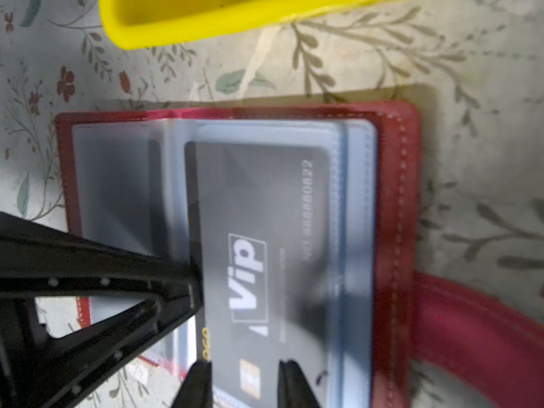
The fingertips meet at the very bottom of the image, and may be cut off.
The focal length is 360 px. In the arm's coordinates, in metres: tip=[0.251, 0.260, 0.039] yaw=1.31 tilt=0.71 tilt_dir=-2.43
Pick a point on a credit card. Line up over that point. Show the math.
Credit card: pixel (267, 216)
Spot straight below the gripper: (284, 352)
Gap right in the image ≈ -0.005 m
Gap up in the image ≈ 0.038 m
Image right, in the arm's axes = (cos(yaw), sin(yaw)) = (cos(1.31), sin(1.31)) = (0.258, 0.966)
Image up, in the arm's axes = (-sin(yaw), cos(yaw)) = (-0.966, 0.258)
Move = gap right · image right + gap up · image up = -0.005 · (0.258, 0.966) + 0.038 · (-0.966, 0.258) = (-0.038, 0.005) m
New position = tip + move = (0.251, 0.260) + (-0.038, 0.005) = (0.213, 0.265) m
Length of the move = √((-0.038)² + 0.005²) = 0.038 m
Lined up before the move (within 0.02 m)? 0.038 ≥ 0.02, so no
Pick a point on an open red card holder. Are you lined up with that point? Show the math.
Open red card holder: pixel (397, 216)
Spot straight below the gripper: (284, 352)
Gap right in the image ≈ 0.029 m
Gap up in the image ≈ 0.041 m
Image right, in the arm's axes = (cos(yaw), sin(yaw)) = (cos(1.31), sin(1.31)) = (0.258, 0.966)
Image up, in the arm's axes = (-sin(yaw), cos(yaw)) = (-0.966, 0.258)
Move = gap right · image right + gap up · image up = 0.029 · (0.258, 0.966) + 0.041 · (-0.966, 0.258) = (-0.032, 0.039) m
New position = tip + move = (0.251, 0.260) + (-0.032, 0.039) = (0.219, 0.299) m
Length of the move = √((-0.032)² + 0.039²) = 0.050 m
Lined up (within 0.02 m)? 0.050 ≥ 0.02, so no
